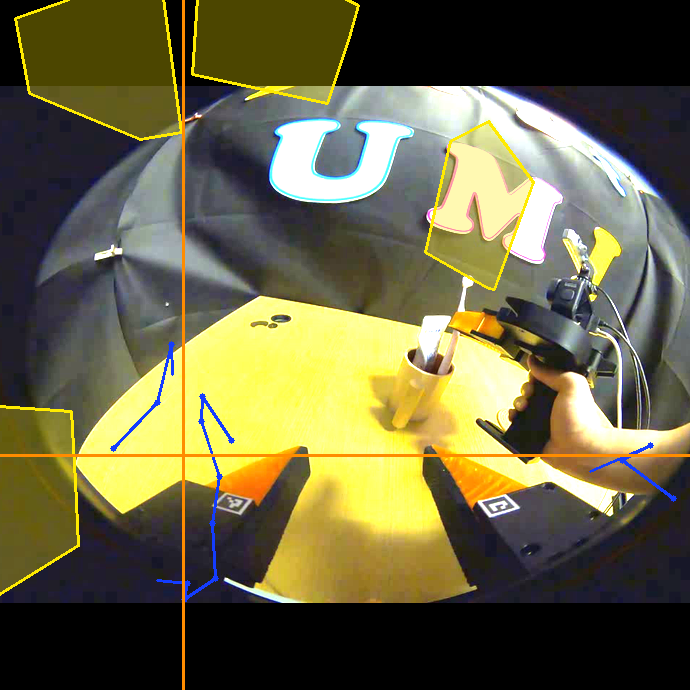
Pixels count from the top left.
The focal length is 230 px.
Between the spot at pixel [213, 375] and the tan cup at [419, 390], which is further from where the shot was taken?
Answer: the spot at pixel [213, 375]
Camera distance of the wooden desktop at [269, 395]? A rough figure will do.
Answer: approx. 34 centimeters
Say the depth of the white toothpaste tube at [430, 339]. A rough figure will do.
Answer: approx. 30 centimeters
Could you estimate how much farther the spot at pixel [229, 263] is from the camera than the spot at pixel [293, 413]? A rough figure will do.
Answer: approx. 24 centimeters
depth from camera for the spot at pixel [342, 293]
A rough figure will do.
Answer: approx. 62 centimeters
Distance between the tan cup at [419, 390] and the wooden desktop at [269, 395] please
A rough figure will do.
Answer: approx. 22 centimeters
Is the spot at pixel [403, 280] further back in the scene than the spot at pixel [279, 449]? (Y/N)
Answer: Y
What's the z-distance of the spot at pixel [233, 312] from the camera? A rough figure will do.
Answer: approx. 57 centimeters
